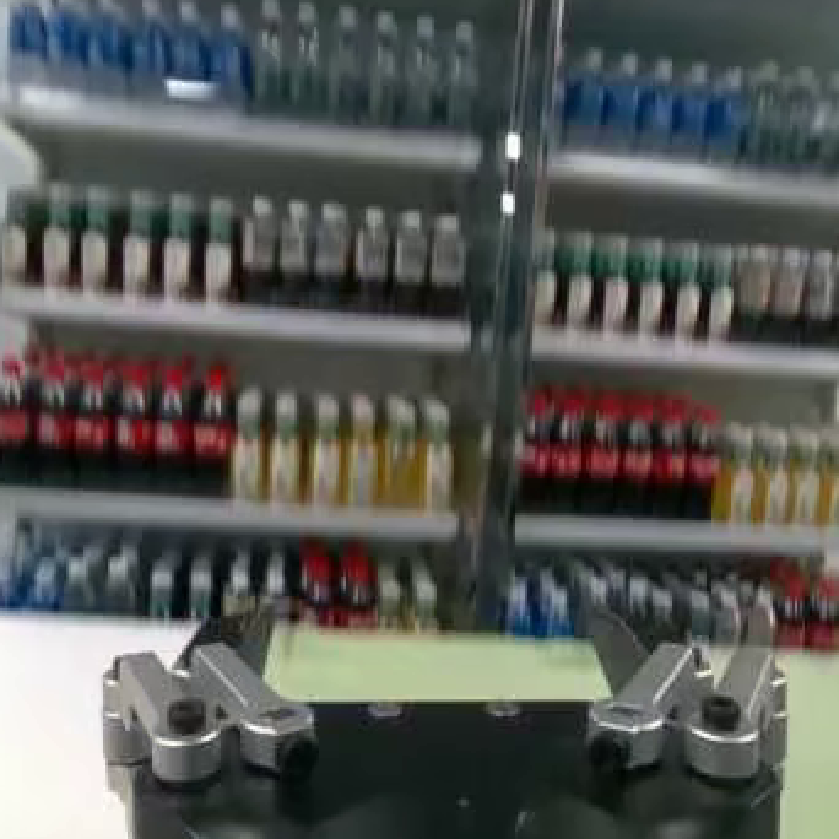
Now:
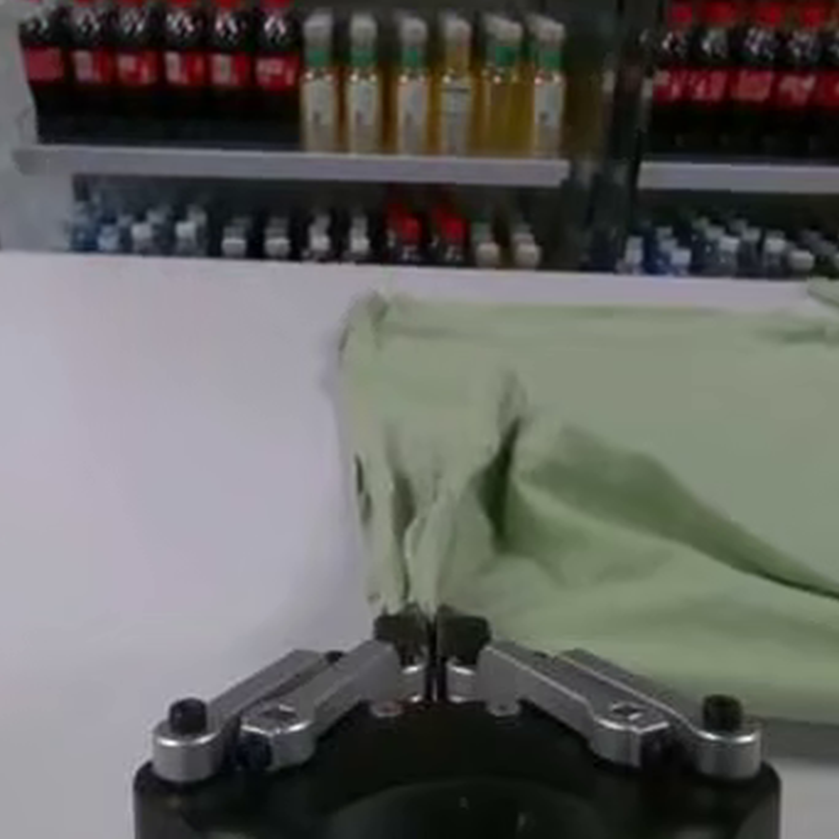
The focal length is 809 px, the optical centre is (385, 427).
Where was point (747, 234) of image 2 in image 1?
[614, 575]
